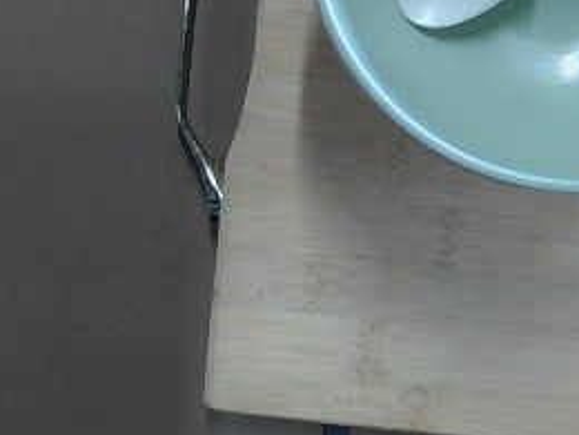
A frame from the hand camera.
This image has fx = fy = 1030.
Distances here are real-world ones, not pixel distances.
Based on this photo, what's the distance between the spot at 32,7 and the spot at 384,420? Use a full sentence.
Measured point to point, the spot at 32,7 and the spot at 384,420 are 17.3 cm apart.
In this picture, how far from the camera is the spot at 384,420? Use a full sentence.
The picture puts the spot at 384,420 at a depth of 32.6 cm.
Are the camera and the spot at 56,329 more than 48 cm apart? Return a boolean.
False
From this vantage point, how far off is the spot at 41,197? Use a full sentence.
Looking through the camera, the spot at 41,197 is about 33.6 cm away.
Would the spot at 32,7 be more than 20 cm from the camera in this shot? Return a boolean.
True
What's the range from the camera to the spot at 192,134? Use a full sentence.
The distance between the camera and the spot at 192,134 comes out to 33.1 cm.
